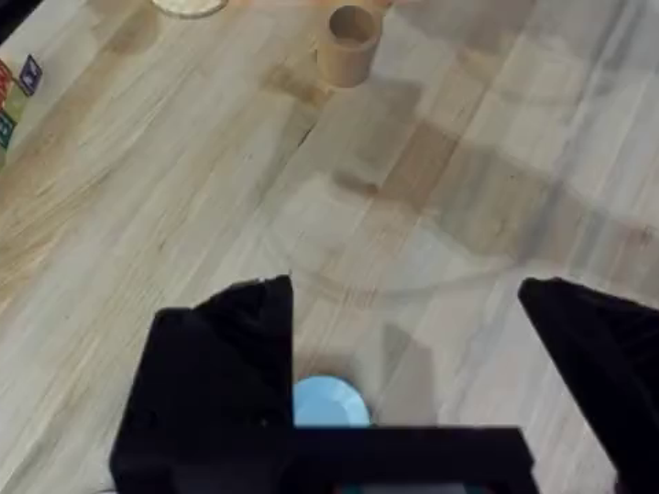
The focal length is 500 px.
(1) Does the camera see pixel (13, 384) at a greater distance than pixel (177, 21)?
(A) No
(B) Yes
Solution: (A)
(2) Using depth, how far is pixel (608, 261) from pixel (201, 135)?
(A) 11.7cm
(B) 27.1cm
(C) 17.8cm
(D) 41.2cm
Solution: (D)
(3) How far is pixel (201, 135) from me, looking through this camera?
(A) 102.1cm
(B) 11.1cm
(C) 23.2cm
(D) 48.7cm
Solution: (D)
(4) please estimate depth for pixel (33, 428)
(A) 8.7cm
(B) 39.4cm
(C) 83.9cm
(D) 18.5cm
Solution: (B)
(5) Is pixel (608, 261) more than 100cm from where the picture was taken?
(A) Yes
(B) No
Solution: (B)
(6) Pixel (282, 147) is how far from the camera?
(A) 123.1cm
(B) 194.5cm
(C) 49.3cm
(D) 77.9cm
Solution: (C)
